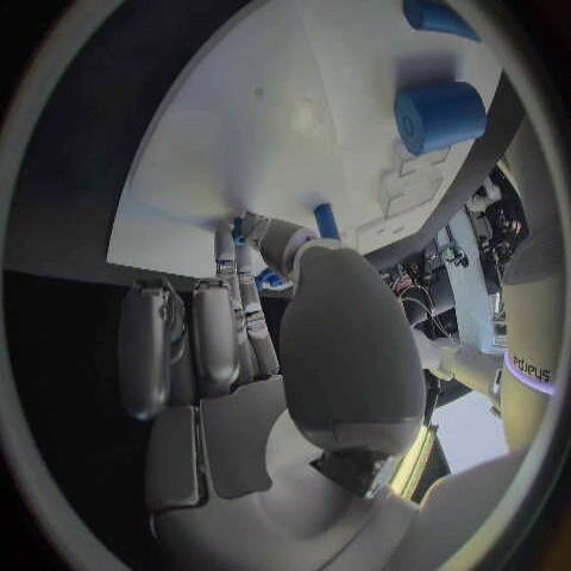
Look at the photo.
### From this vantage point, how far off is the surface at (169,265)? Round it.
Around 17 cm.

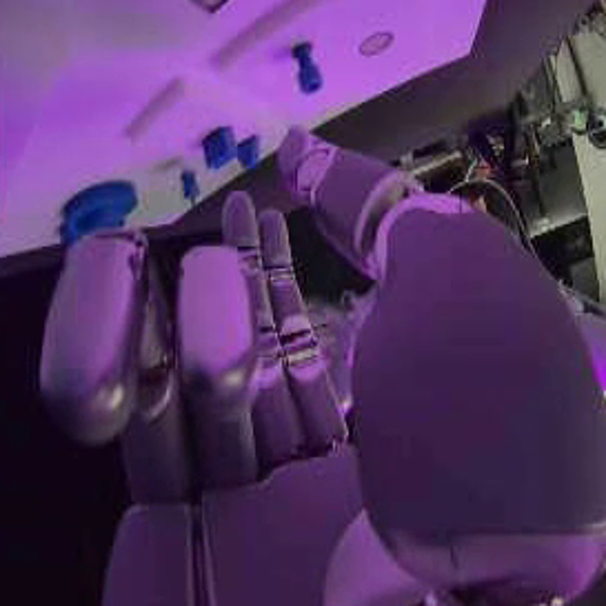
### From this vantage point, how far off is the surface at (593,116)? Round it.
Around 82 cm.

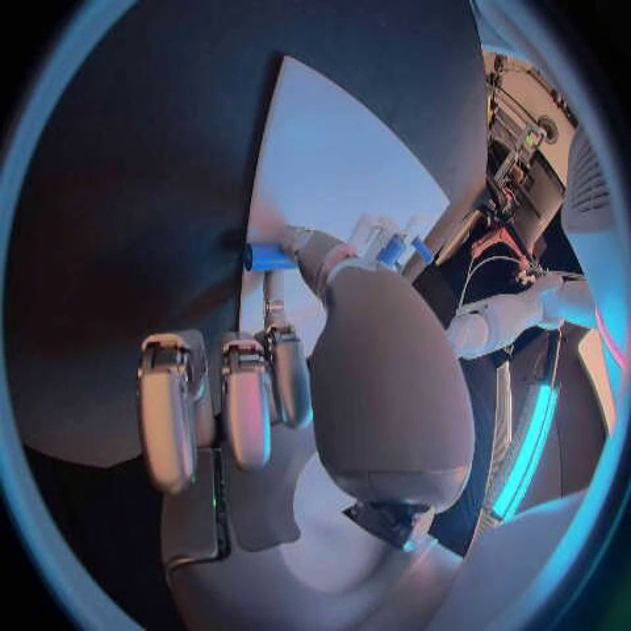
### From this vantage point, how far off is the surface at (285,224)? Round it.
Around 11 cm.

